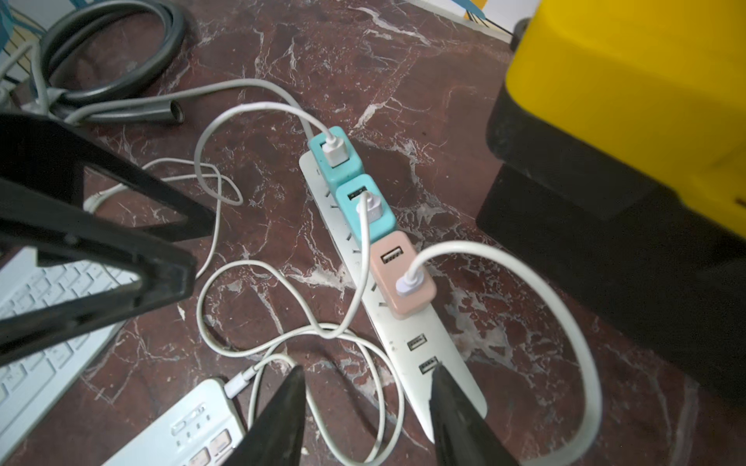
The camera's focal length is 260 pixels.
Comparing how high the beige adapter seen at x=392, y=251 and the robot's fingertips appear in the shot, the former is higher.
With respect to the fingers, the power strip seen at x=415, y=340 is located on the right.
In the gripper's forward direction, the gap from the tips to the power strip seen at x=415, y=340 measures 60 millimeters.
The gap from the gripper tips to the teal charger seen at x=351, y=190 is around 101 millimeters.
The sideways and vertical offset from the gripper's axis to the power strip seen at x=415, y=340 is 31 millimeters right and 49 millimeters down.
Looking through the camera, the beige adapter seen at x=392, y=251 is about 147 millimeters away.
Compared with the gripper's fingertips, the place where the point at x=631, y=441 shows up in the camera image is lower.
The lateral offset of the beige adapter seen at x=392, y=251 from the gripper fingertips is 13 millimeters right.
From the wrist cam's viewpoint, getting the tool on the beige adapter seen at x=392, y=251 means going up.
